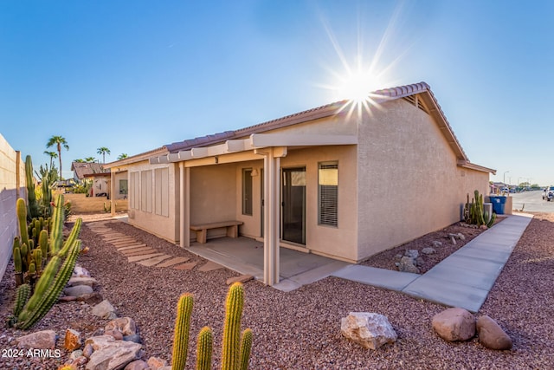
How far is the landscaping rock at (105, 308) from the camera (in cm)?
409.0
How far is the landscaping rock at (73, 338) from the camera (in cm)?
307.8
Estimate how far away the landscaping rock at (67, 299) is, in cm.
444.9
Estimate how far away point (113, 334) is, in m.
3.42
